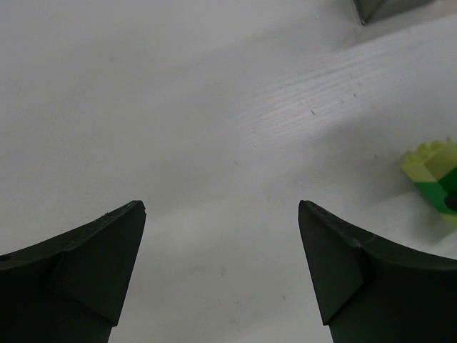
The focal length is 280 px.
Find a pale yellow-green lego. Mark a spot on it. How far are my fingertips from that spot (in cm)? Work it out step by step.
Where the fingertips would meet: at (219, 206), depth ≈ 14.9 cm
Pale yellow-green lego: at (425, 164), depth ≈ 23.3 cm
Forward = object depth − fingertip depth = 23.3 − 14.9 = 8.4 cm
Right of the fingertips ≈ 17.1 cm
Down from the fingertips ≈ -2.5 cm
Straight-line distance = √(forward² + right² + down²) = √(8.4² + 17.1² + (-2.5)²) = 19.2 cm
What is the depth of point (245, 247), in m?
0.27
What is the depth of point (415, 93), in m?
0.27
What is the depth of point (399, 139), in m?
0.27
